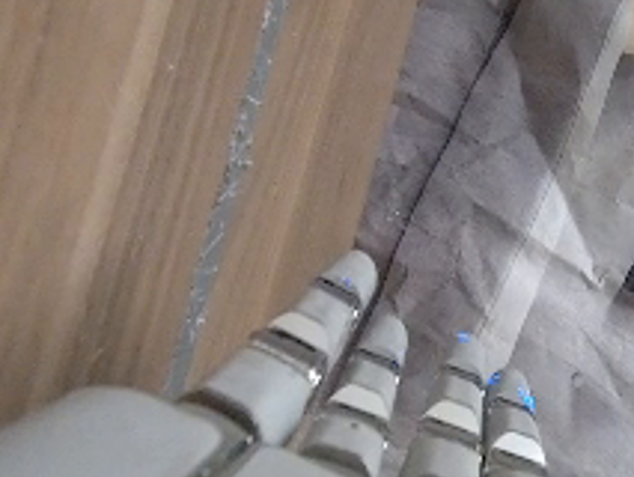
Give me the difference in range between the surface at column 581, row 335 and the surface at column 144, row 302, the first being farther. 25.7 cm.
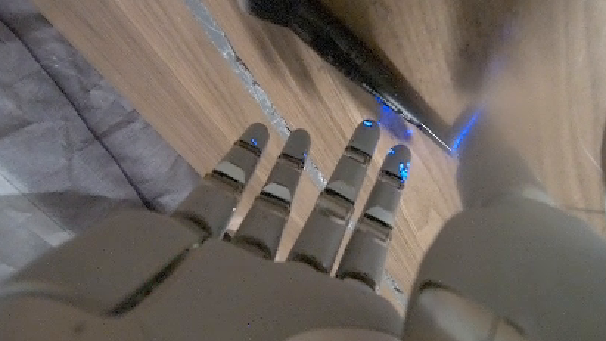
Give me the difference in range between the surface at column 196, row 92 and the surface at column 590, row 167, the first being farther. 16.4 cm.
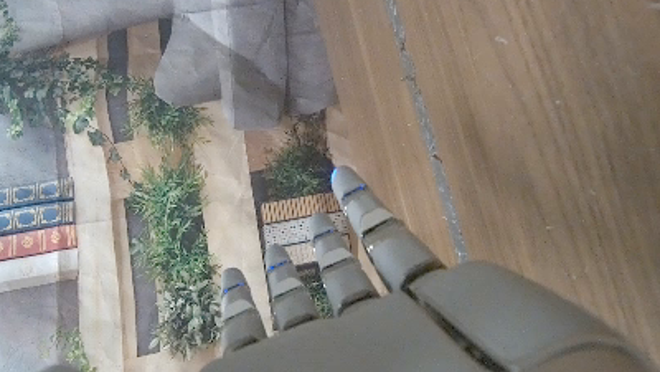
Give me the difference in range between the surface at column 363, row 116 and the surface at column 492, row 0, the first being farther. 26.0 cm.
